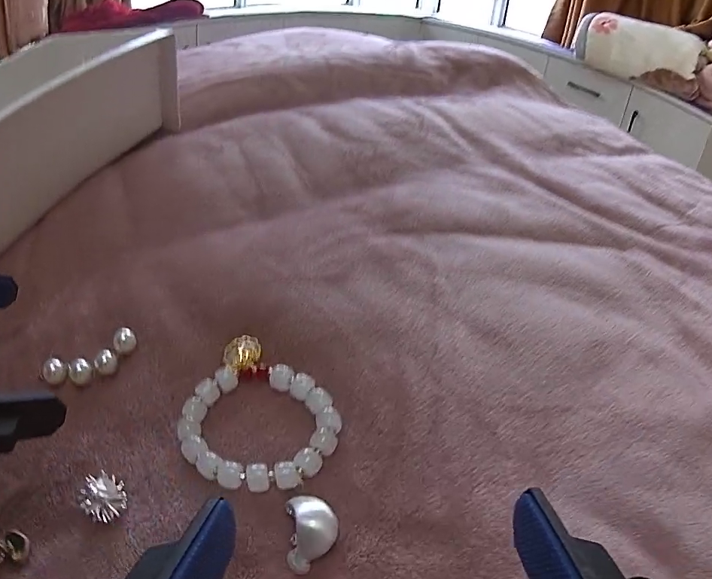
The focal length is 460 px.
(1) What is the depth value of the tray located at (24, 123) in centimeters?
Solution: Roughly 23.8 cm.
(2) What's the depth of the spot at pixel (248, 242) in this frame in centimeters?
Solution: Somewhere near 26.9 cm.
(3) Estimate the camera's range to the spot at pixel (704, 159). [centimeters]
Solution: I'd say 89.3 cm.
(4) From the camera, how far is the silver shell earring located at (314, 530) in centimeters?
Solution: I'd say 13.7 cm.
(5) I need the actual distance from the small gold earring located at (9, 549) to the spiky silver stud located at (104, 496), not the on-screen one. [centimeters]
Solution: That's roughly 5.3 cm.
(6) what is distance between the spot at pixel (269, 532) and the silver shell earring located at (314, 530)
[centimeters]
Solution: Just about 1.9 cm.
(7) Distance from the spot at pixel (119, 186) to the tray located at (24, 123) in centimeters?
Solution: It comes to 9.3 cm.
